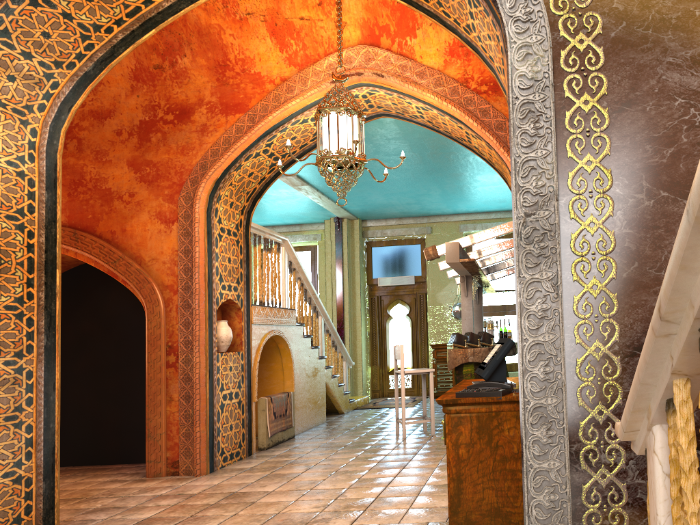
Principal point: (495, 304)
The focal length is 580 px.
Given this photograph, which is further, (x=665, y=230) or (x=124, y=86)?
(x=124, y=86)

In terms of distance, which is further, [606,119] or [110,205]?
[110,205]

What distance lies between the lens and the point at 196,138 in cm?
673

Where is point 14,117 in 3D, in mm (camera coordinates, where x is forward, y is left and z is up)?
(4188, 3445, 1340)

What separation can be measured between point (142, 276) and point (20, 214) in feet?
8.21

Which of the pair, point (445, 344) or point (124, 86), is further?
point (445, 344)

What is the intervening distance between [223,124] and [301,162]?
2984 millimetres

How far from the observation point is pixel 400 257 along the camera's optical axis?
14596mm

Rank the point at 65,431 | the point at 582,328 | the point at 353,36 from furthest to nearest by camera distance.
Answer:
1. the point at 65,431
2. the point at 353,36
3. the point at 582,328

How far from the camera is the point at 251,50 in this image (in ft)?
21.4

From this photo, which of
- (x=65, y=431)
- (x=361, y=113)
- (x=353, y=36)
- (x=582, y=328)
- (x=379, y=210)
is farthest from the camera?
(x=379, y=210)

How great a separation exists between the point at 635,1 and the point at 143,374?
717 cm

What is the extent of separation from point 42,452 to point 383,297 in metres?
10.4

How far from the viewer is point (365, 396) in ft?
43.2

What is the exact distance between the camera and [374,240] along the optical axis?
14622 millimetres

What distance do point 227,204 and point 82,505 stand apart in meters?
3.60

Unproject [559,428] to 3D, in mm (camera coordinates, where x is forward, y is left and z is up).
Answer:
(3048, -373, -649)

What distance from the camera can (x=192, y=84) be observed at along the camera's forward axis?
6.72 m

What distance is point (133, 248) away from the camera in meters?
6.71

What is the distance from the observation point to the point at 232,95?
6.72 metres

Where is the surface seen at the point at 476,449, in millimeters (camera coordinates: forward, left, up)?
(3259, 62, -813)

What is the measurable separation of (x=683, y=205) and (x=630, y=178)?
1.08 feet

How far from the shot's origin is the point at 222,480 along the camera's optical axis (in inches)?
242
